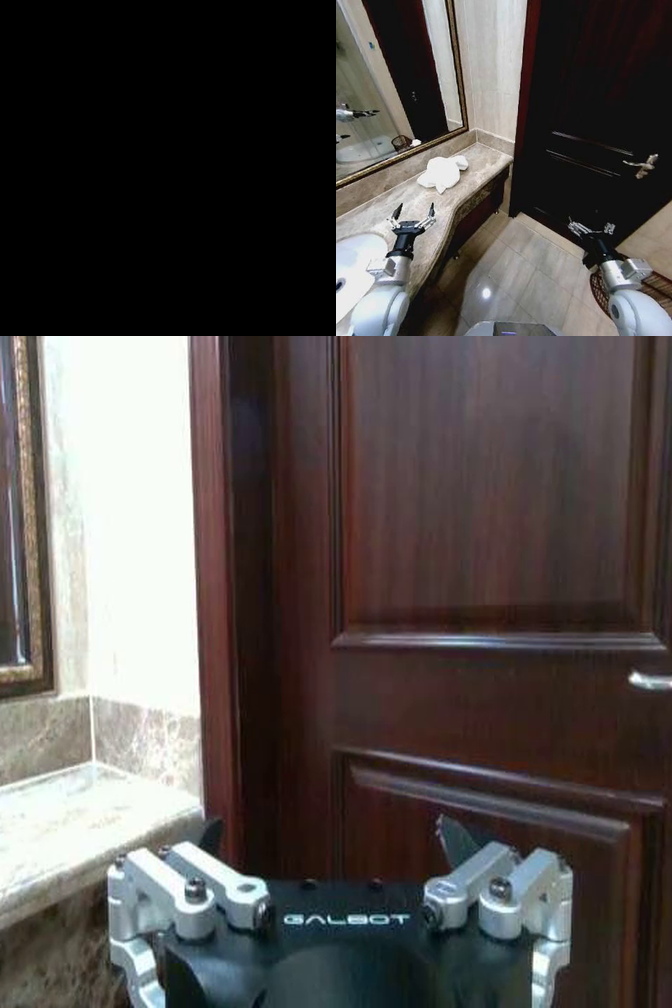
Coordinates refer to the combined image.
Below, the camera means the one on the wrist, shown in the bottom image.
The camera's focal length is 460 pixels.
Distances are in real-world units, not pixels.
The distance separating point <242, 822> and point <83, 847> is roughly 9.9 inches.
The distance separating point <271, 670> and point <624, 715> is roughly 20.9 inches.
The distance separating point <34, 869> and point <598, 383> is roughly 33.1 inches.
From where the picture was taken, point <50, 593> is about 35.6 inches away.
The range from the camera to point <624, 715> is 21.5 inches.
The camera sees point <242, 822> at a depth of 30.5 inches.
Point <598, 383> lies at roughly 21.2 inches from the camera.
